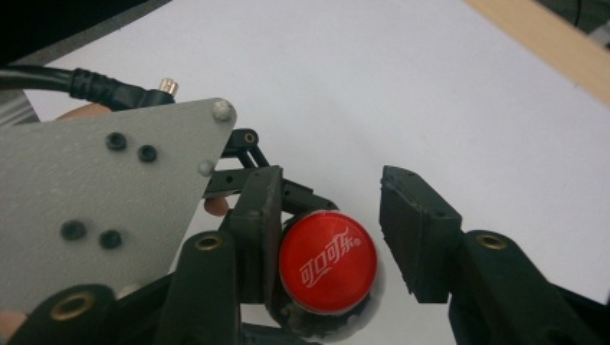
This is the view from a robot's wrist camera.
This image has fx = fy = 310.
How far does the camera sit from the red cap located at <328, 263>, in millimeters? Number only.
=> 89
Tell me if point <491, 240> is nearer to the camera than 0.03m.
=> No.
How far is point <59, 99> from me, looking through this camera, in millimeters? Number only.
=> 347
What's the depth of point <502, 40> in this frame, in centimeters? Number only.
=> 36.8
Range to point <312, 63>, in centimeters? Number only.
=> 35.9
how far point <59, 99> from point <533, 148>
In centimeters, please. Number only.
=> 51.1
